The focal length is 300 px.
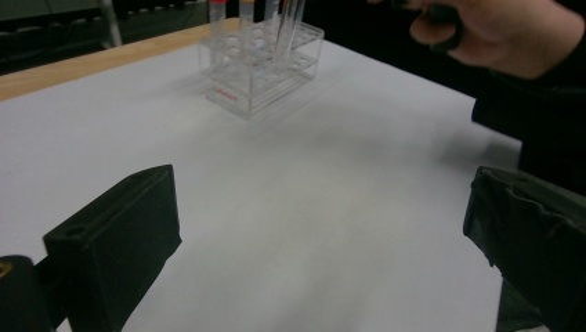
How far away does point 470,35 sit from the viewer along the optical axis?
0.817 feet

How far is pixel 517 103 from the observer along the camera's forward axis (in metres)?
0.325

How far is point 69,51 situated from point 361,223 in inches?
76.47

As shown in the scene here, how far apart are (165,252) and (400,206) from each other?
254 mm

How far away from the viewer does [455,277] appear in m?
0.244

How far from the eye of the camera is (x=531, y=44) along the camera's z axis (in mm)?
240

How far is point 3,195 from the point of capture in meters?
0.239

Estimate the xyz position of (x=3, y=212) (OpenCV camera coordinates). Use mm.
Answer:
(-223, 35, 229)

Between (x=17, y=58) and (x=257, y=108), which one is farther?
(x=17, y=58)

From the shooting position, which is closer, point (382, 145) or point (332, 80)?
point (382, 145)

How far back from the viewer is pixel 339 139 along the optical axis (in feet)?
1.183

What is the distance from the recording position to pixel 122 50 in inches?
19.06

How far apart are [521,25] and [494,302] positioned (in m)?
0.214

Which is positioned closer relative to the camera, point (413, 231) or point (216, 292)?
point (216, 292)

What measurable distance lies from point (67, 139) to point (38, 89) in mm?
147

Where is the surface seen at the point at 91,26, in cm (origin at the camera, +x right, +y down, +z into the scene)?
(-124.7, -86.4, 184.4)

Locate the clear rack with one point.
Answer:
(259, 68)

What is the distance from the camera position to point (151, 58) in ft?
1.437
